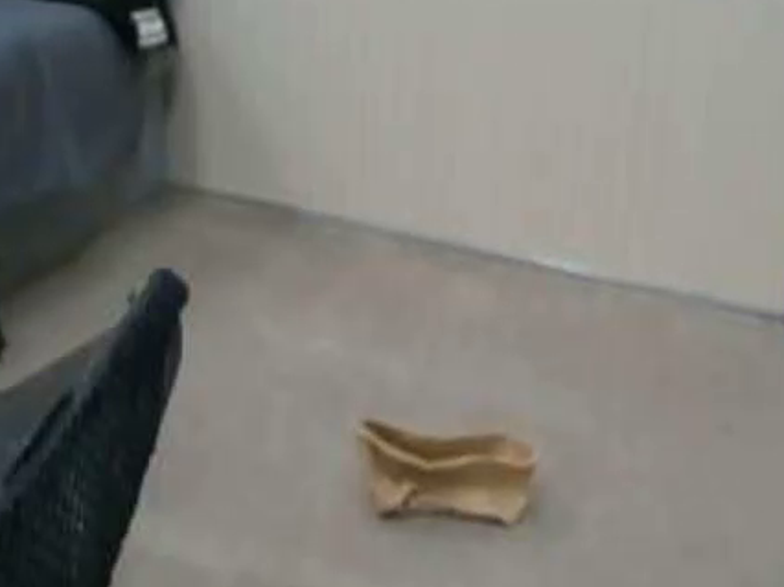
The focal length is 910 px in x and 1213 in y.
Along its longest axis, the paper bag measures 7 inches.
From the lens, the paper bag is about 39 inches away.
